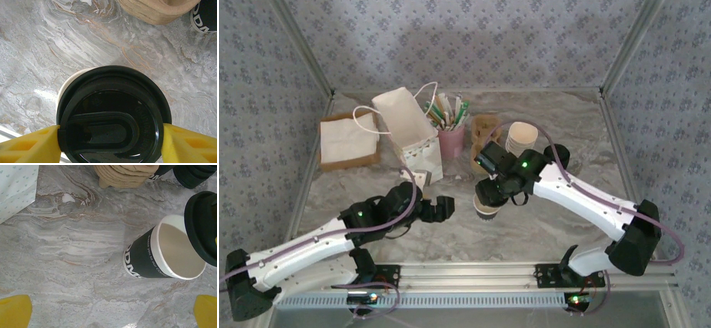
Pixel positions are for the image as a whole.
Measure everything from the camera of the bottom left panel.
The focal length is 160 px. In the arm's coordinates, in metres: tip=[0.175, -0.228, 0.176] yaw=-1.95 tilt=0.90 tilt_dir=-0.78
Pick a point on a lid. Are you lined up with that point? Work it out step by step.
Lid: at (212, 228)
Where the gripper would land if it went straight down: (61, 304)
Offset right in the picture ≈ 0.106 m
Offset up in the picture ≈ 0.069 m
Picture right, in the arm's axes = (cos(yaw), sin(yaw)) = (cos(-1.95), sin(-1.95)) = (-0.370, -0.929)
Picture up, in the arm's axes = (-sin(yaw), cos(yaw)) = (0.929, -0.370)
Move = offset right * picture right + offset up * picture up = 0.106 * (-0.370, -0.929) + 0.069 * (0.929, -0.370) = (0.025, -0.124) m
Target = tip + move = (0.175, -0.228) + (0.025, -0.124) = (0.200, -0.352) m
Distance to move = sqrt(0.025^2 + (-0.124)^2) = 0.126 m
Lined up (within 0.02 m)? 0.126 >= 0.02, so no
